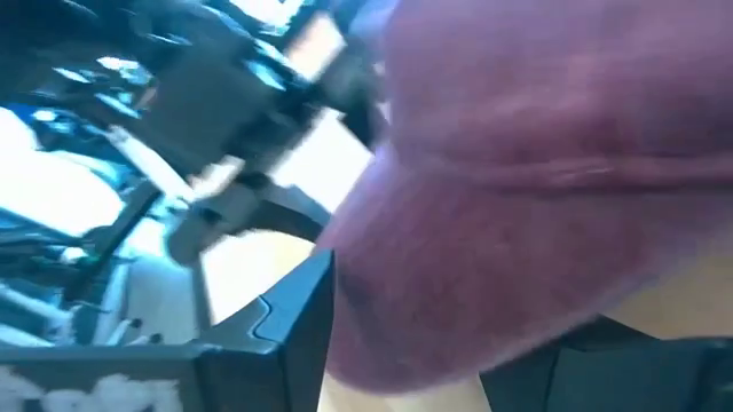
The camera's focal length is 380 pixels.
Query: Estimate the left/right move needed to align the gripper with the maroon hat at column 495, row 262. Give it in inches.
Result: My estimate is 0.7 inches to the right.
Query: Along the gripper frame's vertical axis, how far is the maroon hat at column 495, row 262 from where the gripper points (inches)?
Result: A correction of 0.7 inches up.
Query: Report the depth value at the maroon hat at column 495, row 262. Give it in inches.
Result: Roughly 3.1 inches.
